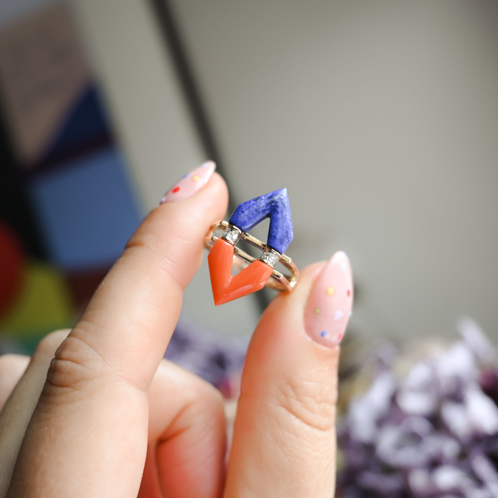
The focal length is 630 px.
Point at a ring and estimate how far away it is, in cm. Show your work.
Pixel: (243, 260)
Edges: (218, 305), (285, 188)
Size in the image = sqrt((285 - 218)^2 + (305 - 188)^2) = 135 px
Physical size: about 2.5 cm
Depth = focal length * physical size / size in the image = 630 * 2.5 / 135 = 11.7 cm
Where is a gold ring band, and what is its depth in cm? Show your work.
Pixel: (248, 259)
Edges: (209, 230), (296, 283)
Size in the image = sqrt((296 - 209)^2 + (283 - 230)^2) = 102 px
Physical size: about 2.0 cm
Depth = focal length * physical size / size in the image = 630 * 2.0 / 102 = 12.4 cm
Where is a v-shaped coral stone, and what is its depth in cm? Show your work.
Pixel: (235, 282)
Edges: (208, 260), (262, 288)
Size in the image = sqrt((262 - 208)^2 + (288 - 260)^2) = 61 px
Physical size: about 1.1 cm
Depth = focal length * physical size / size in the image = 630 * 1.1 / 61 = 11.4 cm
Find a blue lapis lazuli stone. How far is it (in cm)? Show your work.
Pixel: (266, 210)
Edges: (240, 203), (293, 232)
Size in the image = sqrt((293 - 240)^2 + (232 - 203)^2) = 60 px
Physical size: about 1.1 cm
Depth = focal length * physical size / size in the image = 630 * 1.1 / 60 = 11.6 cm
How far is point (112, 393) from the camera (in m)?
0.10
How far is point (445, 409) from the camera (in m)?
0.16
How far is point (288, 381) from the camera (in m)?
0.12
